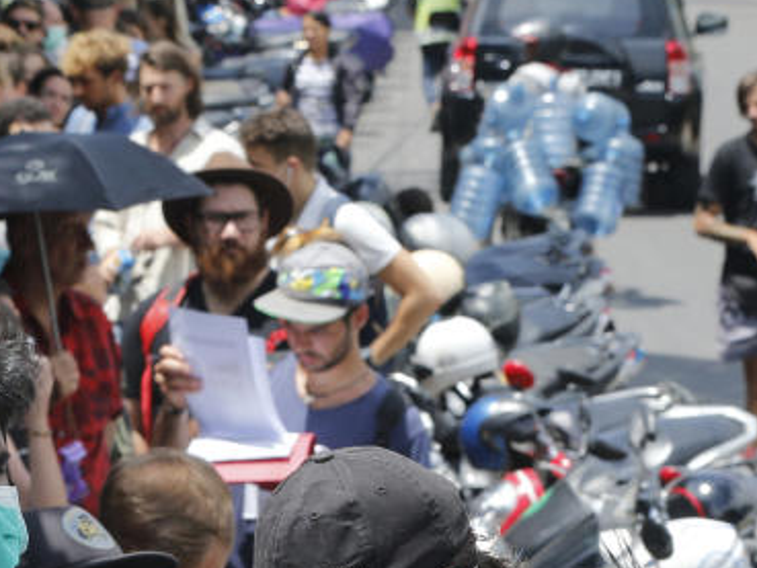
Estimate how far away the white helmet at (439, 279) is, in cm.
885.2
